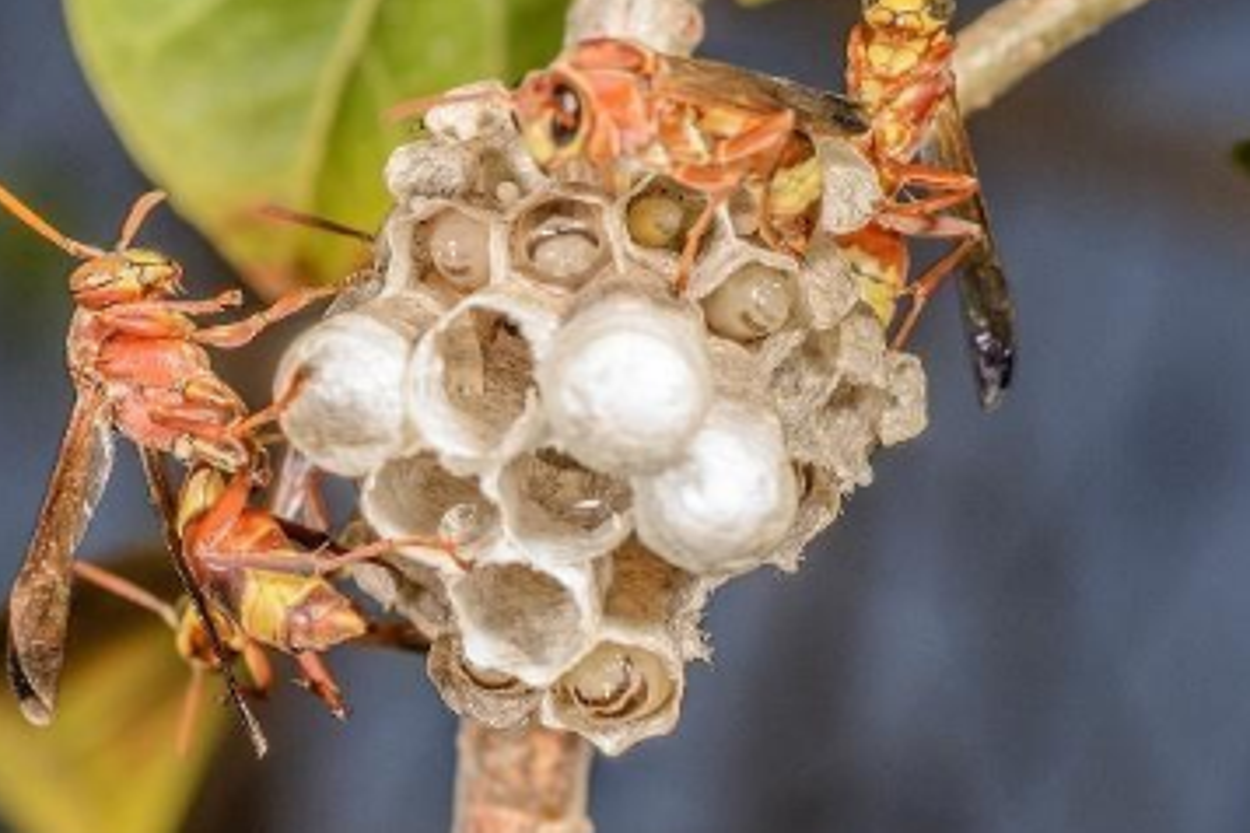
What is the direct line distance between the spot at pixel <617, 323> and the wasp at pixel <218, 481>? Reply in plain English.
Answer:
Straight-line distance, the spot at pixel <617, 323> to the wasp at pixel <218, 481>: 2.7 centimeters.
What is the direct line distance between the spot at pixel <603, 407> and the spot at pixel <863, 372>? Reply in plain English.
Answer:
Straight-line distance, the spot at pixel <603, 407> to the spot at pixel <863, 372>: 1.8 centimeters.
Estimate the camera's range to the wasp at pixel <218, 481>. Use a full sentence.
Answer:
The camera sees the wasp at pixel <218, 481> at a depth of 16.4 centimeters.
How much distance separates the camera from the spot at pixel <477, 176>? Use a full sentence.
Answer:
The depth of the spot at pixel <477, 176> is 15.5 centimeters.
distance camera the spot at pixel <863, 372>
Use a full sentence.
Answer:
Along the camera's viewing axis, the spot at pixel <863, 372> is 15.5 centimeters out.
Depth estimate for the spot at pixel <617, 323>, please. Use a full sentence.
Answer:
The spot at pixel <617, 323> sits 14.3 centimeters from the camera.
